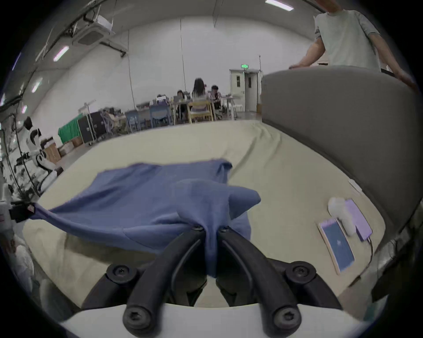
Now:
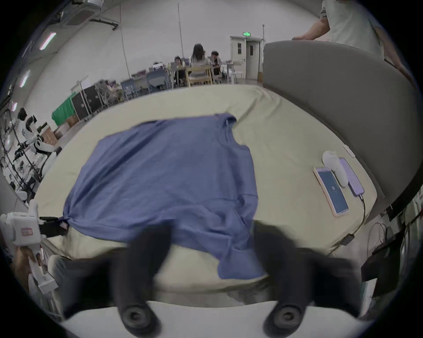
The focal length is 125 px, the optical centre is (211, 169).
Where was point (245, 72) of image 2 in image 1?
[244, 105]
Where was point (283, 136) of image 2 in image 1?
[285, 184]
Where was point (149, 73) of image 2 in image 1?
[152, 105]
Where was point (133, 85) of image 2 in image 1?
[137, 116]
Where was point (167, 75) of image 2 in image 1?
[169, 109]
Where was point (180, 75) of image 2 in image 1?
[182, 109]
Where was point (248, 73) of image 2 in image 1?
[247, 106]
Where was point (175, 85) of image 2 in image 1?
[177, 119]
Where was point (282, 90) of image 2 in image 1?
[282, 125]
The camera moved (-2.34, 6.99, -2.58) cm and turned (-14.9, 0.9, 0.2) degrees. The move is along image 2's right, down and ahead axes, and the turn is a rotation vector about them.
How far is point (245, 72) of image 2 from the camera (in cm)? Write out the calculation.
In image 1: (244, 105)
Lens distortion: too large to triangulate
Depth: about 463.0 cm
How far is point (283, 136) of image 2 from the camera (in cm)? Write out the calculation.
In image 1: (285, 184)
Lens distortion: too large to triangulate
Depth: about 39.9 cm
